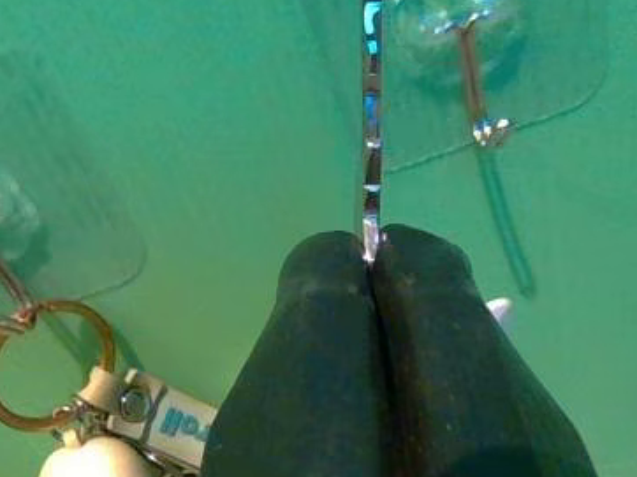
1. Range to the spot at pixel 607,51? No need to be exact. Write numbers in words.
Fourteen centimetres.
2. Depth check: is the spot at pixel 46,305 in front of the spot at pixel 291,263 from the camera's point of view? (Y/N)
N.
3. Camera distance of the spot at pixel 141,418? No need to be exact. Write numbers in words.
Seventeen centimetres.
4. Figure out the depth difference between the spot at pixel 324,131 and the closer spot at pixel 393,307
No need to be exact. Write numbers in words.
Six centimetres.
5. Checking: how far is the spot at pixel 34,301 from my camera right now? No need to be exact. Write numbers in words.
Sixteen centimetres.
